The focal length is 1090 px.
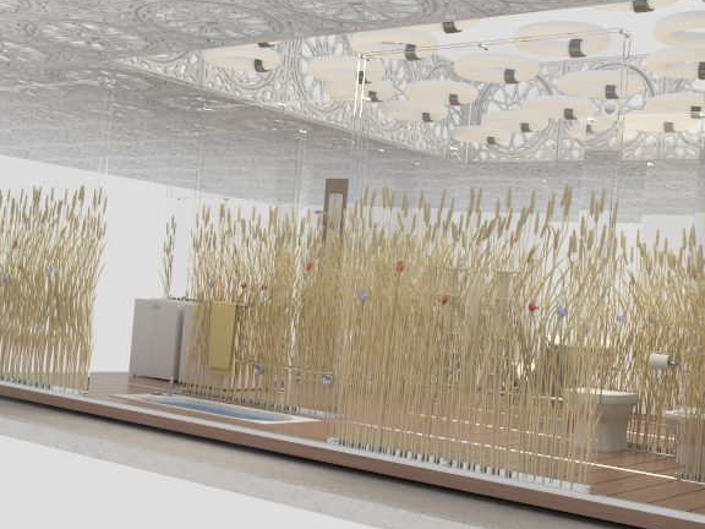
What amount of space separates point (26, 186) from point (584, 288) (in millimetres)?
5153

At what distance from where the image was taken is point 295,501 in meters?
6.47

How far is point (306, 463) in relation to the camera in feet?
24.2

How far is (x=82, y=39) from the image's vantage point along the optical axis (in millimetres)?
8232

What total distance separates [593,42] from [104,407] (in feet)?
15.2

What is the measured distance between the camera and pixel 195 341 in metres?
9.65

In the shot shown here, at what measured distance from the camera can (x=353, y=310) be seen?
23.5 feet

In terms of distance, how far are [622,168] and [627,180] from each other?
0.11 m

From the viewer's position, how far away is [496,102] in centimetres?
668

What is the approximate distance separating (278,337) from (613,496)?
363cm

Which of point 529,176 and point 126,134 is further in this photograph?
point 126,134

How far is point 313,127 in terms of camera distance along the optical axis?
9049 mm

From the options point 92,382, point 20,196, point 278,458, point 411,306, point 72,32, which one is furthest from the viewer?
point 92,382

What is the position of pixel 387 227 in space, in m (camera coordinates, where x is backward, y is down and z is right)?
(-7.05, -0.24, 0.22)

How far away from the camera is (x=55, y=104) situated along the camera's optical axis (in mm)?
9081

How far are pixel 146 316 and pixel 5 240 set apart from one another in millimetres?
2037

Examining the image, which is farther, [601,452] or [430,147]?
[601,452]

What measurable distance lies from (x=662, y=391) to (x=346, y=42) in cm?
530

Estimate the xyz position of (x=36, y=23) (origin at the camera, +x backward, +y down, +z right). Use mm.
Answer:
(-7803, -1765, -2313)

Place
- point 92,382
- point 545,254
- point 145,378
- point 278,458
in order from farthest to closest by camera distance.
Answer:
point 145,378 → point 92,382 → point 278,458 → point 545,254

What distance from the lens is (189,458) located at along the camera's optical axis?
7086mm

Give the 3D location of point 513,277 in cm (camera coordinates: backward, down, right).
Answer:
(-652, 8, 94)

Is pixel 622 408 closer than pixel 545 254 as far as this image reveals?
No
